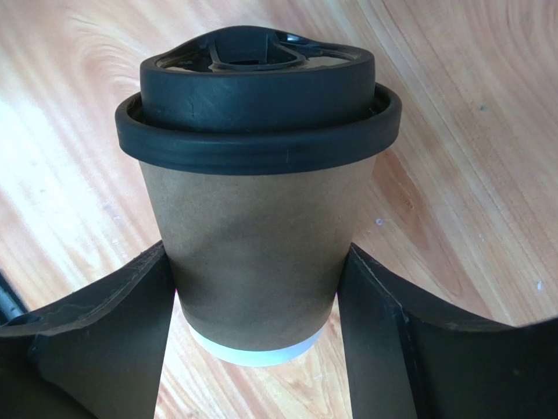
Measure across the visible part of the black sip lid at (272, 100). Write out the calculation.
True span ≈ 7.9 cm
Opposite edges: (125, 100), (399, 100)
Apparent span = 399 − 125 = 274 px
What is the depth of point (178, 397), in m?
0.256
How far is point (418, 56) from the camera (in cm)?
15.8
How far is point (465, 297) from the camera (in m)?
0.179
